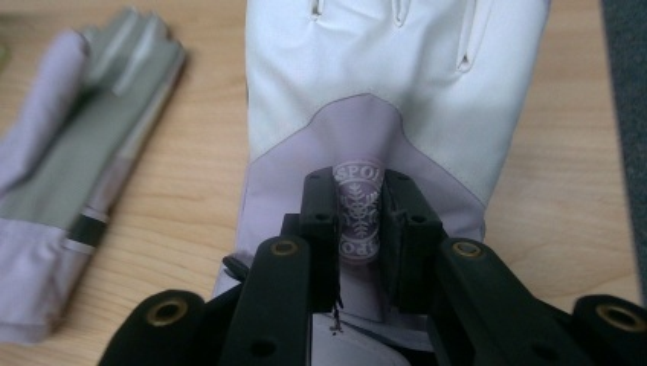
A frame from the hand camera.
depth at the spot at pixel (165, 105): 9.9 in
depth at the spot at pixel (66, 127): 8.7 in
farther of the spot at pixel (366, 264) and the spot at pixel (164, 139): the spot at pixel (164, 139)
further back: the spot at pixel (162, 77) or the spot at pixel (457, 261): the spot at pixel (162, 77)
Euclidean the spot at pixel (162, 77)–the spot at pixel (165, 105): 0.9 in
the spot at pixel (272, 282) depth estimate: 2.4 in
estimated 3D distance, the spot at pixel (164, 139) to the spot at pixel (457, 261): 8.9 in
